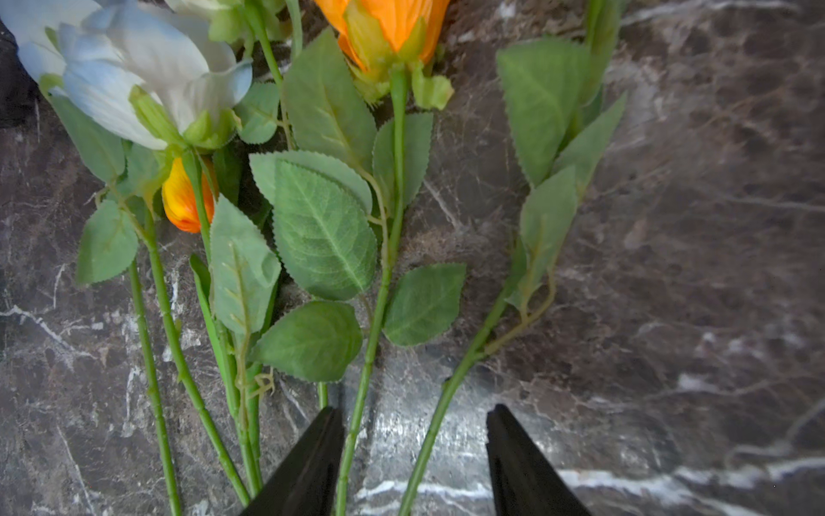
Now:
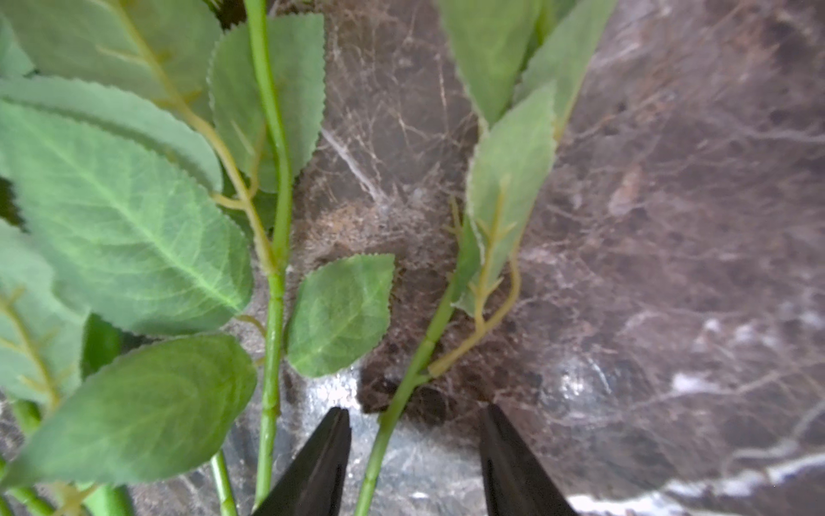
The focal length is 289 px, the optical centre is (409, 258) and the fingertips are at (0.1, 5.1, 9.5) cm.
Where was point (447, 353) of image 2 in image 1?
[498, 338]
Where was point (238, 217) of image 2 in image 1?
[376, 229]
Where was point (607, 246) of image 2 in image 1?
[623, 270]
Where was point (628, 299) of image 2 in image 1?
[640, 311]
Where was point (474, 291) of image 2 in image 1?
[521, 290]
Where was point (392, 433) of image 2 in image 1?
[451, 399]
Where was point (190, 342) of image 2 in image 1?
[334, 304]
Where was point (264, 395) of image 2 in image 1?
[367, 353]
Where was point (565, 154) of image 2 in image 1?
[591, 205]
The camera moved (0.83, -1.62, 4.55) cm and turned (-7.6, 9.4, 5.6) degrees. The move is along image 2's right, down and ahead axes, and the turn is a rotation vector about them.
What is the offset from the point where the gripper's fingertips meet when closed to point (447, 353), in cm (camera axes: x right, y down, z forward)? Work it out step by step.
Match in image 1: (498, 338)
Lens distortion: small
Without the rotation = (498, 338) rotated by (7.6, -9.4, -5.6) degrees = (452, 290)
Parallax in y = 290 − 353 = -63 px
Pixels from centre = 290 − 258 = 32 px
Depth = (focal length × move down − pixels from centre × move ahead) / parallax = (289 × (-1.62) − 32 × 4.55) / (-63) = (-468.18 − 145.6) / (-63) = -613.78 / (-63) = 9.7 cm
Right of the camera ≈ 1.3 cm
Down from the camera ≈ 3.0 cm
From the fingertips = (right, down, depth) − fingertips = (1.3, 3.0, 9.7) − (0.1, 5.1, 9.5) = (1.2, -2.1, 0.2) cm
Would closing now pinch that exact spot? maybe
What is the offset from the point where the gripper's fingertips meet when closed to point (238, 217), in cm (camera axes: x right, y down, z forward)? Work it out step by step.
Match in image 1: (376, 229)
Lens distortion: small
Without the rotation = (376, 229) rotated by (7.6, -9.4, -5.6) degrees = (320, 194)
Parallax in x = 320 − 238 = 82 px
Pixels from centre = 320 − 409 = -89 px
Depth = (focal length × move right − pixels from centre × move ahead) / parallax = (289 × 0.83 − (-89) × 4.55) / 82 = (239.87 − (-404.95)) / 82 = 644.82 / 82 = 7.9 cm
Right of the camera = (x − centre x) × depth / focal length = (238 − 409) × 7.9 / 289 = -4.7 cm
Down from the camera = (y − centre y) × depth / focal length = (217 − 258) × 7.9 / 289 = -1.1 cm
From the fingertips = (right, down, depth) − fingertips = (-4.7, -1.1, 7.9) − (0.1, 5.1, 9.5) = (-4.8, -6.2, -1.6) cm
Would closing now pinch that exact spot? no
